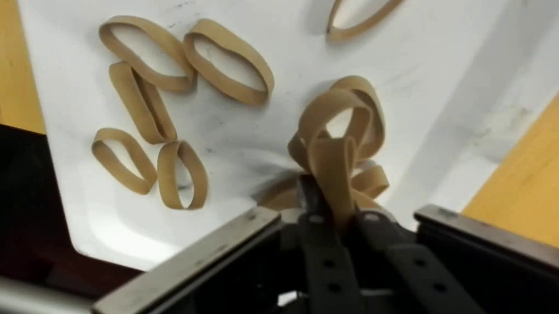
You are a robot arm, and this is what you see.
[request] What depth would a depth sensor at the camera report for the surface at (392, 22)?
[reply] 191 mm
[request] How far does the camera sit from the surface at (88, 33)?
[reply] 211 mm
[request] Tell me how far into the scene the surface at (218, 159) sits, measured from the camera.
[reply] 259 mm
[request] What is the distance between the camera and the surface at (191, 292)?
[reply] 92 mm
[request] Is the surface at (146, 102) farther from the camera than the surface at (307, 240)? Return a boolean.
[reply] True
